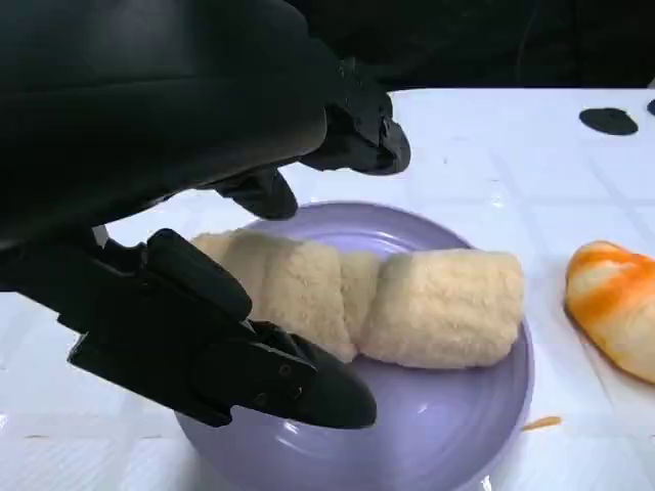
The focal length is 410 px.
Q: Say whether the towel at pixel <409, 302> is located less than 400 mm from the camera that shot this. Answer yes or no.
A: yes
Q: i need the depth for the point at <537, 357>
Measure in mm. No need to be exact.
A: approximately 229 mm
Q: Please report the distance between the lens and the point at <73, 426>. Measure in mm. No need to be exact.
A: approximately 206 mm
